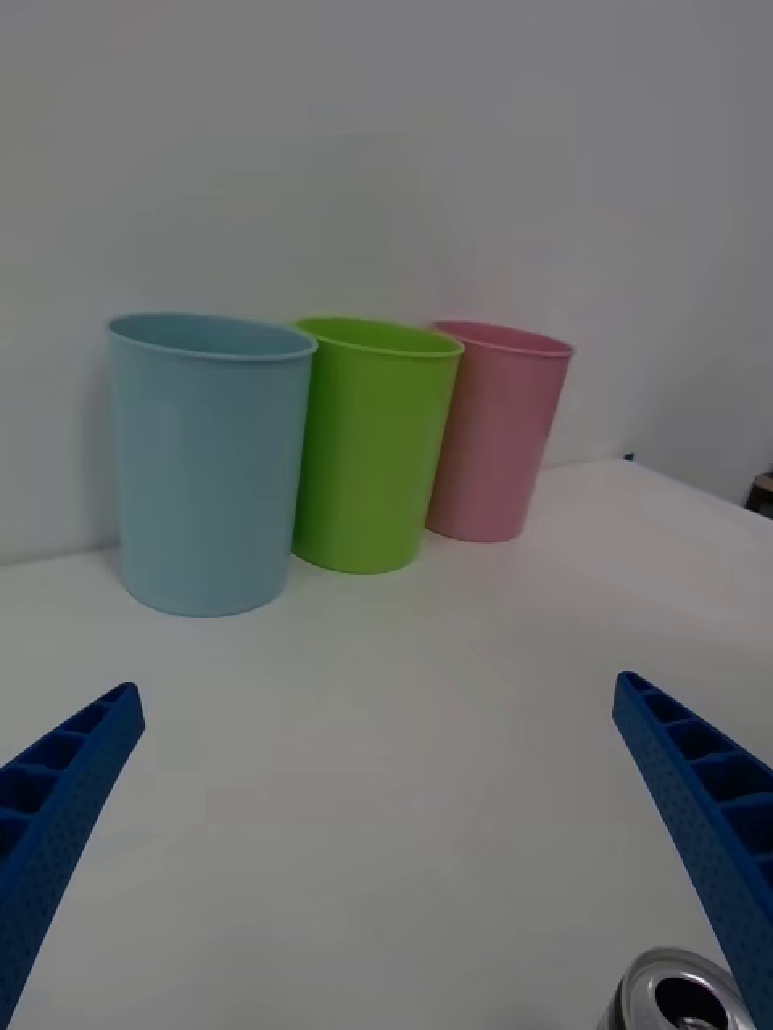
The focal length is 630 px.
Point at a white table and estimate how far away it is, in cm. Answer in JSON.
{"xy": [401, 725], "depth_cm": 45.4}
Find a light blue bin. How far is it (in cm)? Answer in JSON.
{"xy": [206, 464], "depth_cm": 47.3}
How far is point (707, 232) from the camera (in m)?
0.968
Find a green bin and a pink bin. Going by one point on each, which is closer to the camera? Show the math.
Green bin: at (374, 443), depth ≈ 57.3 cm
Pink bin: at (496, 428), depth ≈ 67.1 cm
Depths: 57.3 < 67.1
Closer: green bin
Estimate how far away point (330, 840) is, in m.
0.360
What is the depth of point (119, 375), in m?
0.461
